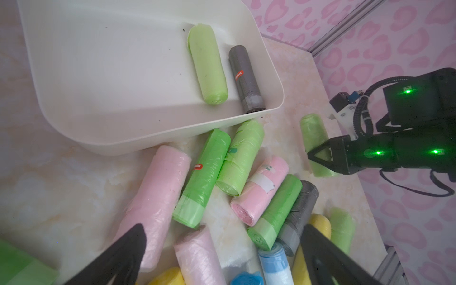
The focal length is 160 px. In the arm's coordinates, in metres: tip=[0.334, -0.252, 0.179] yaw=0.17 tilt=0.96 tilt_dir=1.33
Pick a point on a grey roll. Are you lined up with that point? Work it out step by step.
Grey roll: pixel (288, 238)
Going straight down, the gripper lands at: (171, 220)
Error right in the picture ≈ 0.205 m
Error up in the picture ≈ -0.032 m
Picture right, in the arm's axes = (cos(yaw), sin(yaw)) = (cos(0.17), sin(0.17)) = (0.986, 0.169)
Picture up, in the arm's axes = (-sin(yaw), cos(yaw)) = (-0.169, 0.986)
Move = error right * picture right + error up * picture up = 0.205 * (0.986, 0.169) + (-0.032) * (-0.169, 0.986) = (0.208, 0.003) m
Goal = tip + move = (0.334, -0.252) + (0.208, 0.003) = (0.542, -0.249) m
Length of the move = sqrt(0.208^2 + 0.003^2) = 0.208 m
Lined up (within 0.02 m)? 0.208 >= 0.02, so no
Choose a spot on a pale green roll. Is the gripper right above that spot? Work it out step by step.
Pale green roll: pixel (189, 211)
Going straight down, the gripper lands at: (171, 220)
Error right in the picture ≈ 0.022 m
Error up in the picture ≈ 0.009 m
Picture right, in the arm's axes = (cos(yaw), sin(yaw)) = (cos(0.17), sin(0.17)) = (0.986, 0.169)
Picture up, in the arm's axes = (-sin(yaw), cos(yaw)) = (-0.169, 0.986)
Move = error right * picture right + error up * picture up = 0.022 * (0.986, 0.169) + 0.009 * (-0.169, 0.986) = (0.020, 0.013) m
Goal = tip + move = (0.334, -0.252) + (0.020, 0.013) = (0.354, -0.239) m
Length of the move = sqrt(0.020^2 + 0.013^2) = 0.024 m
Lined up (within 0.02 m)? 0.024 >= 0.02, so no
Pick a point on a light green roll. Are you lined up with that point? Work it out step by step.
Light green roll: pixel (203, 48)
Going straight down, the gripper lands at: (171, 220)
Error right in the picture ≈ 0.023 m
Error up in the picture ≈ 0.275 m
Picture right, in the arm's axes = (cos(yaw), sin(yaw)) = (cos(0.17), sin(0.17)) = (0.986, 0.169)
Picture up, in the arm's axes = (-sin(yaw), cos(yaw)) = (-0.169, 0.986)
Move = error right * picture right + error up * picture up = 0.023 * (0.986, 0.169) + 0.275 * (-0.169, 0.986) = (-0.024, 0.275) m
Goal = tip + move = (0.334, -0.252) + (-0.024, 0.275) = (0.310, 0.023) m
Length of the move = sqrt((-0.024)^2 + 0.275^2) = 0.276 m
Lined up (within 0.02 m)? 0.276 >= 0.02, so no
